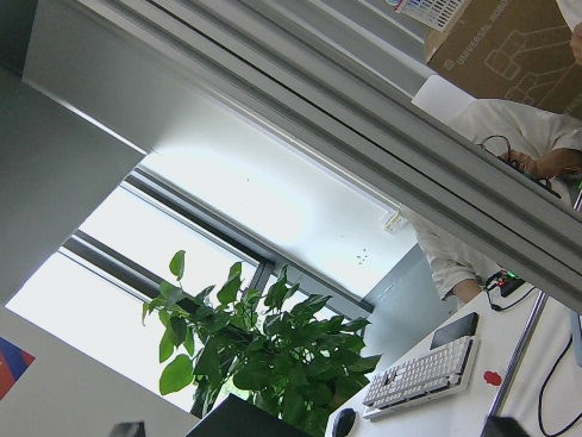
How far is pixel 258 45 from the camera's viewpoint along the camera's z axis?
39.8 cm

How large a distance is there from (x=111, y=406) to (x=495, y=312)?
1994 mm

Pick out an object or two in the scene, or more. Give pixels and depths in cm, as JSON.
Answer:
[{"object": "plant", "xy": [268, 344], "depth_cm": 307.7}]

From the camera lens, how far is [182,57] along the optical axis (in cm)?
40.7

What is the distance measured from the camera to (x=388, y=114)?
399 millimetres

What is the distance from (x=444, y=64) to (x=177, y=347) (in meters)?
1.987

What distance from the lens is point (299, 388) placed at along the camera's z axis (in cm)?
295.9

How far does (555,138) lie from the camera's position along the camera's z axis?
4.700ft

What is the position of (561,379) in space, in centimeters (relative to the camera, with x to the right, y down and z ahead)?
(44.7, 26.6, 92.6)

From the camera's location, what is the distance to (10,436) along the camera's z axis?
89.40 inches

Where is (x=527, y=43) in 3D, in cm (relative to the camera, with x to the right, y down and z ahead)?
(95.4, -70.5, 228.2)

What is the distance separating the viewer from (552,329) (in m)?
1.024

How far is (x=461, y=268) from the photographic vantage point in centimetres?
167.5

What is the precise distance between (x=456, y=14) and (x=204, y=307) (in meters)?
1.937

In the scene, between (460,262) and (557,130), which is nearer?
(557,130)

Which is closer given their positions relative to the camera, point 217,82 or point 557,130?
point 217,82

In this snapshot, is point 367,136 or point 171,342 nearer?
point 367,136

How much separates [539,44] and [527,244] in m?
2.149
